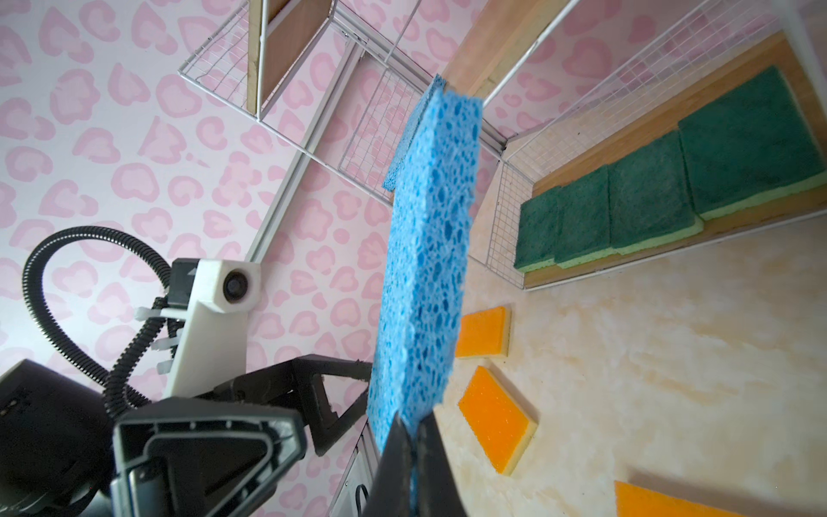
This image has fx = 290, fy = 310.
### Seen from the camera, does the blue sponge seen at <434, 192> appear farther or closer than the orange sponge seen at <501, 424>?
closer

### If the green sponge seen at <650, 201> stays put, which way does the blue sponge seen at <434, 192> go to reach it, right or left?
right

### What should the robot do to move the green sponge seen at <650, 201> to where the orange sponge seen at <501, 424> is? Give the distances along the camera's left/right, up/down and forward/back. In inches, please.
left: 5.2 inches; down: 9.8 inches; forward: 2.6 inches

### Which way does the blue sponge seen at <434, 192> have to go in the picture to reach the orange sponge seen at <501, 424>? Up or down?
down

